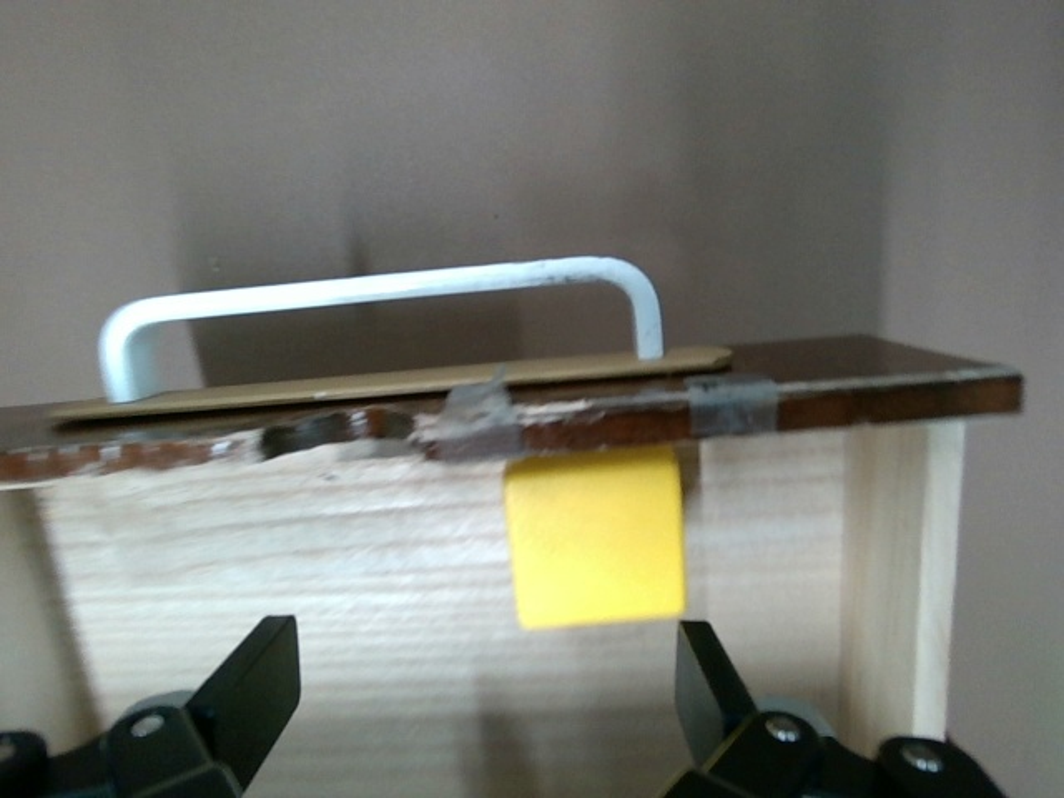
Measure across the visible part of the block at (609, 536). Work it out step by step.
True size ≈ 5.0 cm
Opposite edges: (508, 545), (684, 530)
Size in the image = √((684 - 508)² + (545 - 530)²) = 177 px
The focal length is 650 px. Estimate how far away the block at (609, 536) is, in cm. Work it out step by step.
Distance from the camera = focal length × true size / size in the image = 650 × 5.0 / 177 = 18.4 cm
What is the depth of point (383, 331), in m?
0.34
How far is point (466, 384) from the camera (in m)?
0.17
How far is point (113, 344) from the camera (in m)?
0.19
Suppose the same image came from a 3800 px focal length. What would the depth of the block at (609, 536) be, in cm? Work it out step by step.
Distance from the camera = focal length × true size / size in the image = 3800 × 5.0 / 177 = 107.3 cm
